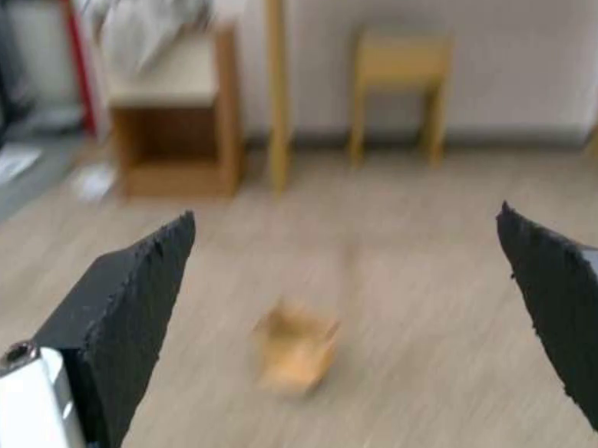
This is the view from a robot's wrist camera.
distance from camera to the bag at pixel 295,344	0.72 meters
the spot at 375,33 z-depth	1.38 meters
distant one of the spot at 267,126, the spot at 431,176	the spot at 267,126
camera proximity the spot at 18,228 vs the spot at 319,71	the spot at 18,228
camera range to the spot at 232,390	0.71 meters
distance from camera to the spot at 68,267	1.06 meters
